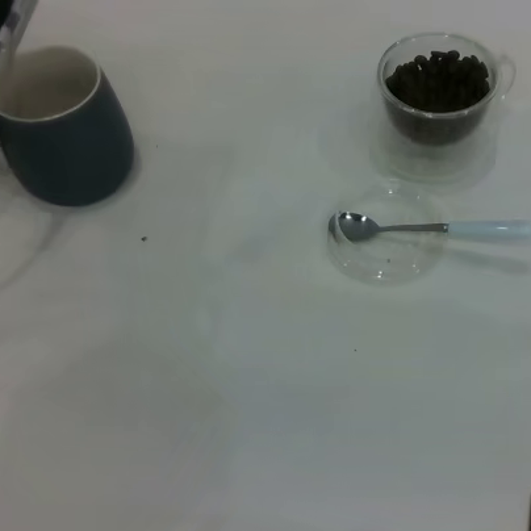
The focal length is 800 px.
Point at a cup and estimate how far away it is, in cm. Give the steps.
Location: (59, 121)
Edge pixels: (4, 150), (119, 101)
Size in pixels = sqrt((119 - 4)^2 + (150 - 101)^2) = 125 px
True size: about 8.6 cm
Distance = focal length * true size / size in pixels = 800 * 8.6 / 125 = 55.0 cm
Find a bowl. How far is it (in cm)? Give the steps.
Location: (425, 128)
Edge pixels: (379, 62), (487, 111)
Size in pixels = sqrt((487 - 379)^2 + (111 - 62)^2) = 119 px
True size: about 8.4 cm
Distance = focal length * true size / size in pixels = 800 * 8.4 / 119 = 56.5 cm
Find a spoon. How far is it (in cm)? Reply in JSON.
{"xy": [358, 226], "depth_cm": 58.5}
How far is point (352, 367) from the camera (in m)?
0.53
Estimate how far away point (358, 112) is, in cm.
64.6
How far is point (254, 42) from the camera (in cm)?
69.5
